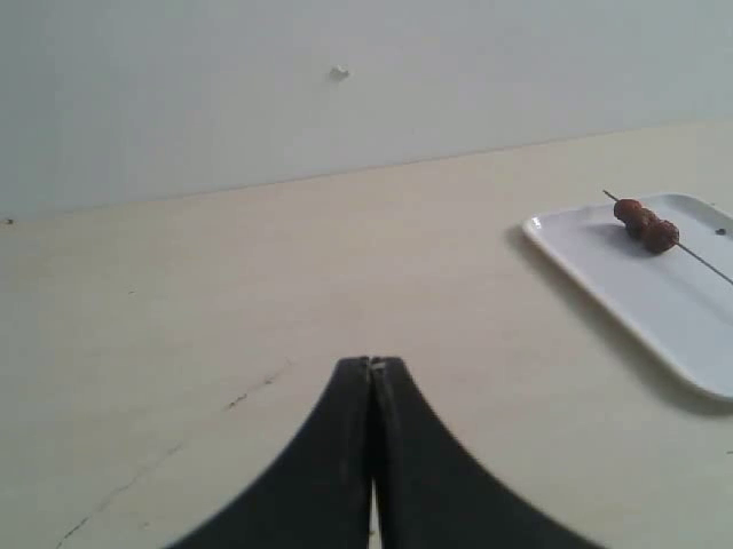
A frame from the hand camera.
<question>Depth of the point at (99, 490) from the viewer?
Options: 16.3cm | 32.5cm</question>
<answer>32.5cm</answer>
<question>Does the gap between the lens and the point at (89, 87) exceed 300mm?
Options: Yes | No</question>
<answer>Yes</answer>
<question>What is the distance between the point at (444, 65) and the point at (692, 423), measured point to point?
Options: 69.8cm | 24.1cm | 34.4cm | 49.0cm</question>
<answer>49.0cm</answer>
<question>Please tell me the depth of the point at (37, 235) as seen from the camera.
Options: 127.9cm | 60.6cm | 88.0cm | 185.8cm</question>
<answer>60.6cm</answer>
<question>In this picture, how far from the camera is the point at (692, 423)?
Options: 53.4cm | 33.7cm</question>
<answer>33.7cm</answer>
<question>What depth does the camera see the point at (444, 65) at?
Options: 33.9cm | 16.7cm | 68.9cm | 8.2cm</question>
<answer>68.9cm</answer>
